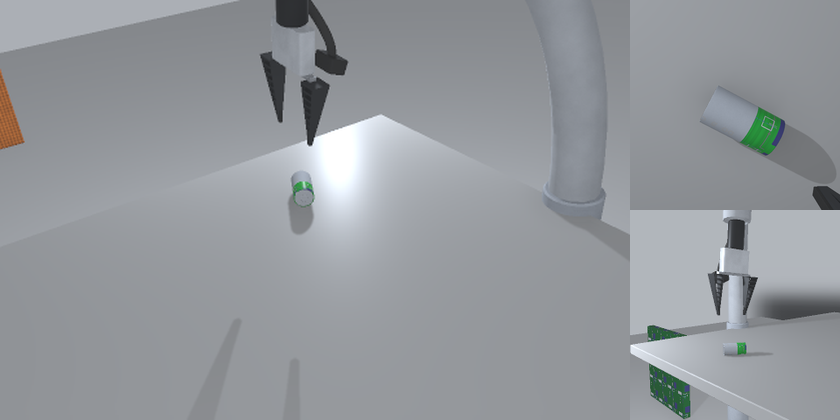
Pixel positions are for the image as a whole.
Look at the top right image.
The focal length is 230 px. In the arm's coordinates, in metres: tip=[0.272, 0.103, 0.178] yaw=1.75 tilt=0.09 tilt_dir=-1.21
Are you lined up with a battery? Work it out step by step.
Battery: at (743, 121)
Where the gripper would land: (729, 127)
Error right in the picture ~ 0.010 m
Error up in the picture ~ 0.005 m
Picture right, in the arm's axes = (cos(yaw), sin(yaw)) = (cos(1.75), sin(1.75)) = (-0.178, 0.984)
Picture up, in the arm's axes = (-sin(yaw), cos(yaw)) = (-0.984, -0.178)
Move = error right * picture right + error up * picture up = 0.010 * (-0.178, 0.984) + 0.005 * (-0.984, -0.178) = (-0.007, 0.009) m
Goal = tip + move = (0.272, 0.103) + (-0.007, 0.009) = (0.265, 0.112) m
Distance to move = sqrt((-0.007)**2 + 0.009**2) = 0.011 m
Lined up (within 0.02 m)? 0.011 < 0.02, so yes
